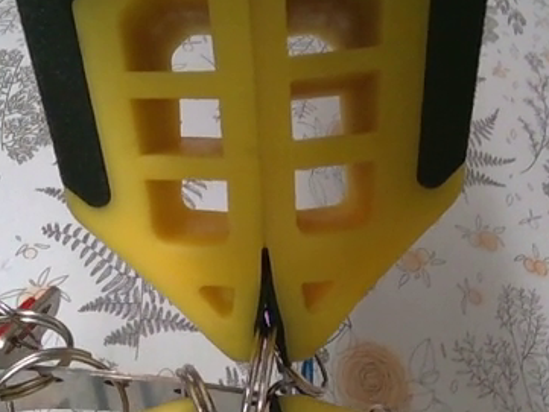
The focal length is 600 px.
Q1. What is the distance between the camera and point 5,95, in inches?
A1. 12.3

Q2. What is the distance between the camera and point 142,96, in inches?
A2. 2.8

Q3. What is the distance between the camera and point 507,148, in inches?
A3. 16.7

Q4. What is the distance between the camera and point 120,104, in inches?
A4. 2.8

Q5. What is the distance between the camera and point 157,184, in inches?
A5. 3.1

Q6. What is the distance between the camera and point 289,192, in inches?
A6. 3.0

